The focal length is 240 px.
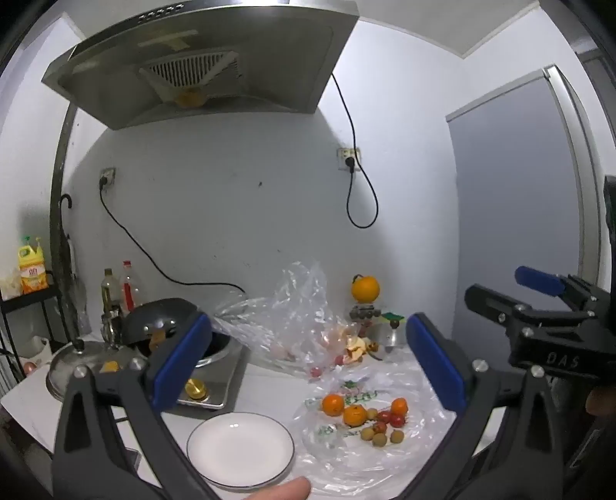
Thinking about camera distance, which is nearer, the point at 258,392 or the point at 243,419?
the point at 243,419

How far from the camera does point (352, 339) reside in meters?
0.678

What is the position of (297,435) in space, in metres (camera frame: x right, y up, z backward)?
(-0.016, -0.334, -0.321)

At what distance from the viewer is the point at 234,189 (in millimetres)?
789

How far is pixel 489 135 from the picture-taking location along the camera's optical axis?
0.500 m

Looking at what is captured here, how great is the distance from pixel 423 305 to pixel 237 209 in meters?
0.869

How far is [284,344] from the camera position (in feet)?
1.803

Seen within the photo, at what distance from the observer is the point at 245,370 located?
1.837 ft

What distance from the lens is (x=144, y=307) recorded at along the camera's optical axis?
0.531m

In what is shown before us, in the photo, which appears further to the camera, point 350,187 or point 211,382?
point 350,187

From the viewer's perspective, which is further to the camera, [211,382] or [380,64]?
[380,64]

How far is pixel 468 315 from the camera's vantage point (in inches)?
26.59

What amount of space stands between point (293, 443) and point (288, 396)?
0.175 m

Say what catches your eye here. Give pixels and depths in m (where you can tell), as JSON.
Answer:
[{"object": "counter", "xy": [262, 389], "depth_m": 0.481}, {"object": "flattened bag", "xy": [370, 450]}, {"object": "stove", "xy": [216, 369], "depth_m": 0.429}, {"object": "plate", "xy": [241, 448]}, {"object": "fruit", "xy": [364, 419], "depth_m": 0.343}]

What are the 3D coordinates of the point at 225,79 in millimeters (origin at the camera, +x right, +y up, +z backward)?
(-260, 546, -583)

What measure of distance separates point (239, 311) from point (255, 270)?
0.195 m

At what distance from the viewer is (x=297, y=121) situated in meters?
0.810

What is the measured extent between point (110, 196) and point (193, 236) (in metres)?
0.439
